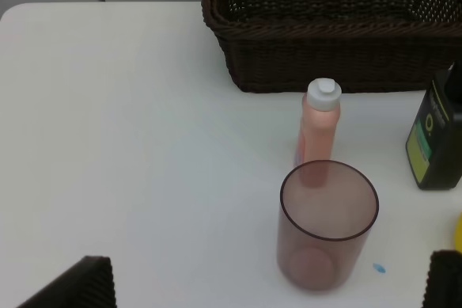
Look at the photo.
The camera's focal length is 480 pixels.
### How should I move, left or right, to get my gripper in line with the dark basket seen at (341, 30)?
right

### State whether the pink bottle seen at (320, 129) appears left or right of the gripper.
right

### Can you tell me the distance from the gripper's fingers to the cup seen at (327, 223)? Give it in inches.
10.1 in

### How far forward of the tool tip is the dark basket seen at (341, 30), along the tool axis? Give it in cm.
38.2 cm

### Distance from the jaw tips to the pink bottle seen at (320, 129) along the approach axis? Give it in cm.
27.5 cm

